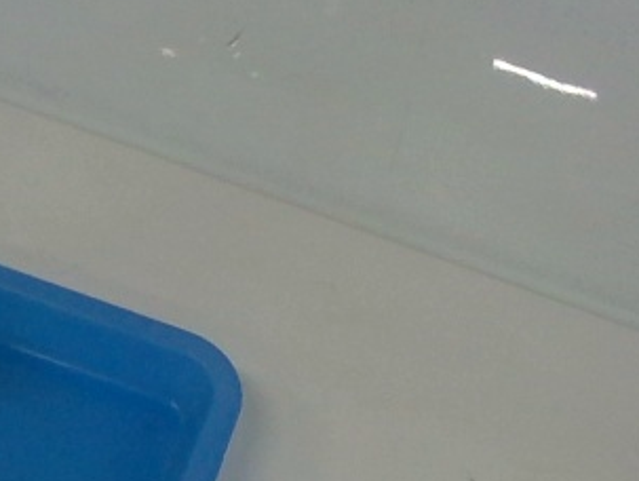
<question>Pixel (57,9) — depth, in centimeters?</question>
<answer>54.1 centimeters</answer>
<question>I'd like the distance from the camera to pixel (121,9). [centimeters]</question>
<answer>53.6 centimeters</answer>
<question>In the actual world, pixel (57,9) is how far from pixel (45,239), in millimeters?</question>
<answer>165 millimeters</answer>
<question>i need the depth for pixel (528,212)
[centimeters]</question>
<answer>54.8 centimeters</answer>
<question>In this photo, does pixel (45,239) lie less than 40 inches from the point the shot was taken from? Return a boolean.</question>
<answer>true</answer>
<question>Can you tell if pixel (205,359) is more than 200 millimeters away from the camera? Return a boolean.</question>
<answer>true</answer>
